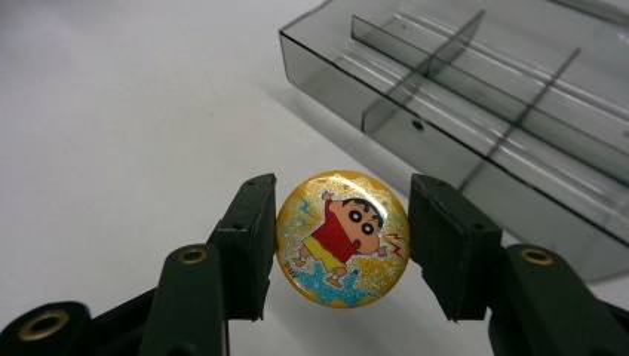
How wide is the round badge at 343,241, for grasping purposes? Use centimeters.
3.6
